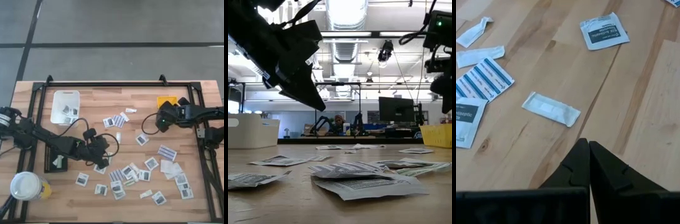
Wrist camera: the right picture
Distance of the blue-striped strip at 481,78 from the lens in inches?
9

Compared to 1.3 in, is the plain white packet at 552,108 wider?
nope

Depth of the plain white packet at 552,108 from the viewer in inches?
8

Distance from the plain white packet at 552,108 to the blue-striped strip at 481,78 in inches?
4

